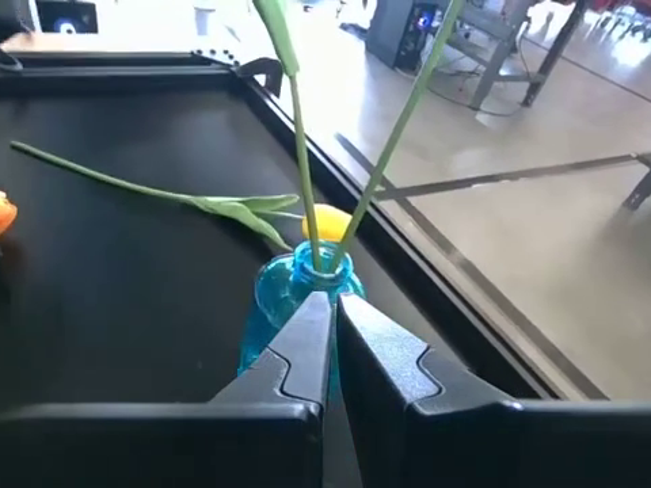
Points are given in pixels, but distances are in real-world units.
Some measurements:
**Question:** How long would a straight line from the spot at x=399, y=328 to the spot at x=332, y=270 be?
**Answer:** 5.2 inches

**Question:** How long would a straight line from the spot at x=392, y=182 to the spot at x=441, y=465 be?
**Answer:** 84.4 inches

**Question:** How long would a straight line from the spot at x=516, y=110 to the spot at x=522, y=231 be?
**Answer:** 59.9 inches

